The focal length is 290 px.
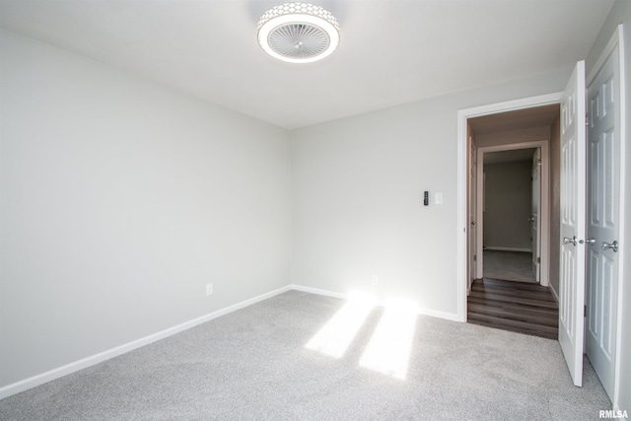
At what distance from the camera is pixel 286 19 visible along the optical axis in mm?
1536

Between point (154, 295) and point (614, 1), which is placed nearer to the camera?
point (614, 1)

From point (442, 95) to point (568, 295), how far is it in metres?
2.11

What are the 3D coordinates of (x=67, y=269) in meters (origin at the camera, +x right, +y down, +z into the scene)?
(-1.82, 0.43, 2.12)

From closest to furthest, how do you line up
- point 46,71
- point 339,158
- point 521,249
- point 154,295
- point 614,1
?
1. point 614,1
2. point 46,71
3. point 154,295
4. point 339,158
5. point 521,249

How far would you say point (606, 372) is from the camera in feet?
5.83

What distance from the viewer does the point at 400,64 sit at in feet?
7.77

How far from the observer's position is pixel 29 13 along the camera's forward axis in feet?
5.67

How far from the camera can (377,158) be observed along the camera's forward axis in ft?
11.4

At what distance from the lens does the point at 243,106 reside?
3.30m

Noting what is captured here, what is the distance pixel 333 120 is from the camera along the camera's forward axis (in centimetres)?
380

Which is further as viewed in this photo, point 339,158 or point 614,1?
point 339,158

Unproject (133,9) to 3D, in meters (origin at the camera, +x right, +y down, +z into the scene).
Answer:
(-1.07, -1.18, 1.70)

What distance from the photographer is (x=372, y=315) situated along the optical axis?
10.3 feet

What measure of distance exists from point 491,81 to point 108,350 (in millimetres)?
4066

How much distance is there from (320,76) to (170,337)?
2749 millimetres

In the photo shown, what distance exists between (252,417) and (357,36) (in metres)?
2.45

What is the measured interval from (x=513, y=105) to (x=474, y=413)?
8.34 feet

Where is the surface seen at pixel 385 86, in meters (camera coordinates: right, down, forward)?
(0.67, -1.19, 2.78)

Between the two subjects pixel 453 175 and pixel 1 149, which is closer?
pixel 1 149

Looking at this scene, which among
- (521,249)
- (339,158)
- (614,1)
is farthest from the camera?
(521,249)

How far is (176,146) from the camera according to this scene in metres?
2.81

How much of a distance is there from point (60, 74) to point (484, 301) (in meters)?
4.72
